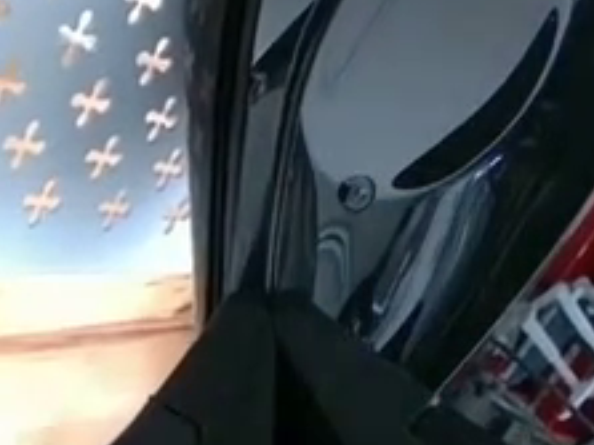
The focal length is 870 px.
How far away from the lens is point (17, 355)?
38.0cm

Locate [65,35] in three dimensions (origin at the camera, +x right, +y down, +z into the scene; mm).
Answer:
(-29, -23, 103)

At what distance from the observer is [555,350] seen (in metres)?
3.660

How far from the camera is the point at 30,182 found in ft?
0.372

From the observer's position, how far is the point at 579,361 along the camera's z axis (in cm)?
364.4

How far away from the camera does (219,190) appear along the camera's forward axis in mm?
115

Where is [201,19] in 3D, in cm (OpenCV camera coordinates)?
(-1.4, -2.8, 11.9)

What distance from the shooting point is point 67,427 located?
45.2cm

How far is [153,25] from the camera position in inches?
4.50

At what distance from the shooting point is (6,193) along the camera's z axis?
111 mm

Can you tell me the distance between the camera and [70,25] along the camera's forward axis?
103mm
